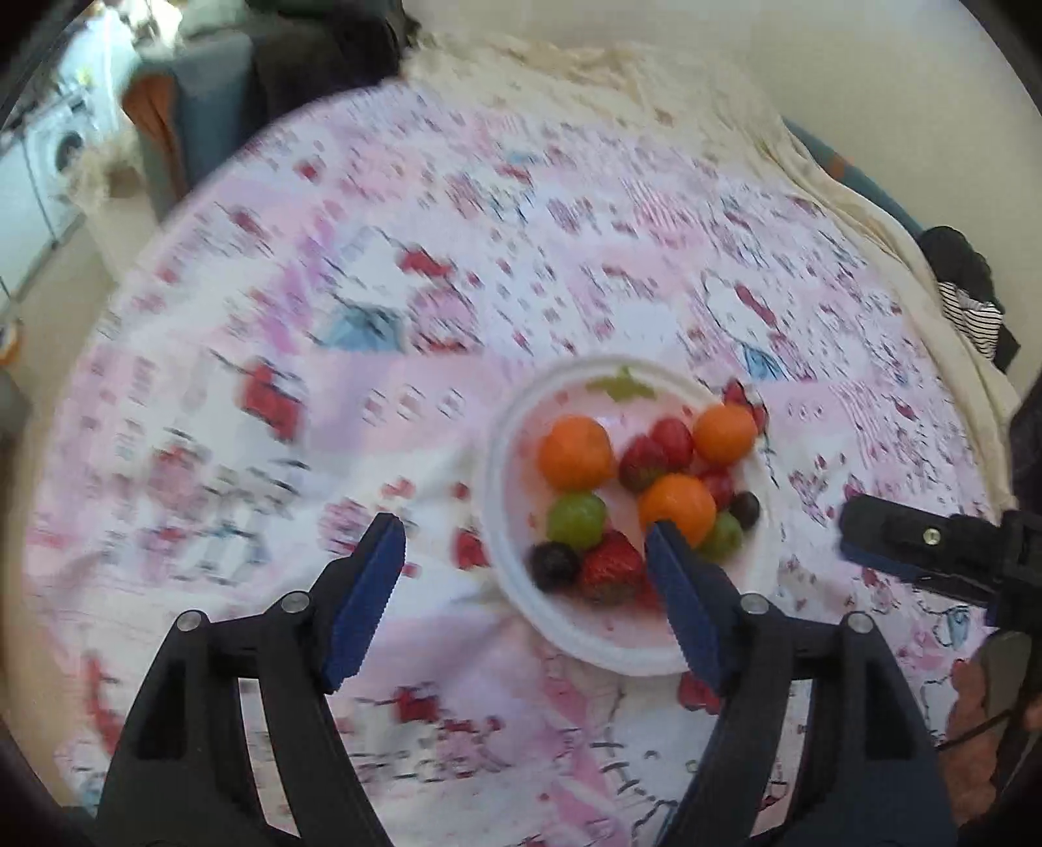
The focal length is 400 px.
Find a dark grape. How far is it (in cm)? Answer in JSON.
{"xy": [555, 565], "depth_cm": 18.4}
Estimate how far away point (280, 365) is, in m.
0.195
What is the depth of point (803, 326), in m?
0.368
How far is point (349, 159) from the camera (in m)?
0.305
